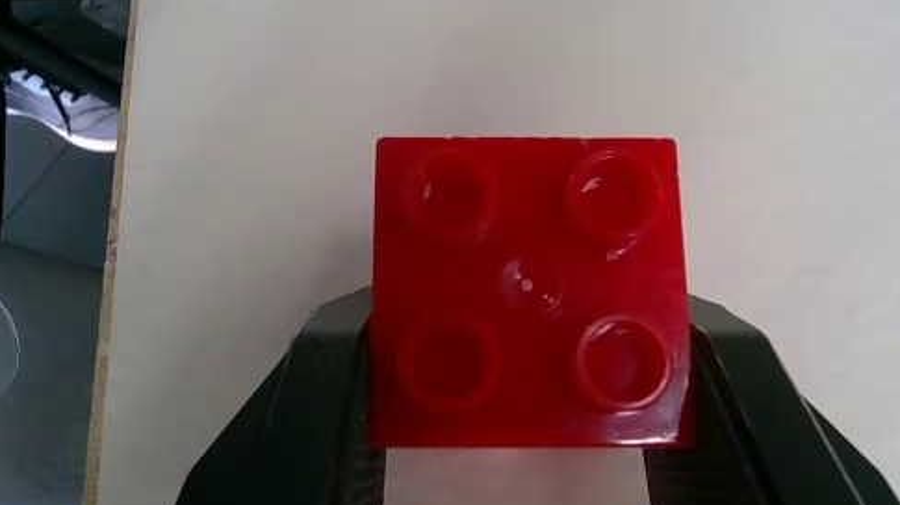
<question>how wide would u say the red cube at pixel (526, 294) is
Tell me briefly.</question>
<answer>32 mm</answer>
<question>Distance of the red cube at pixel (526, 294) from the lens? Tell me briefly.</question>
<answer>I'd say 75 mm.</answer>
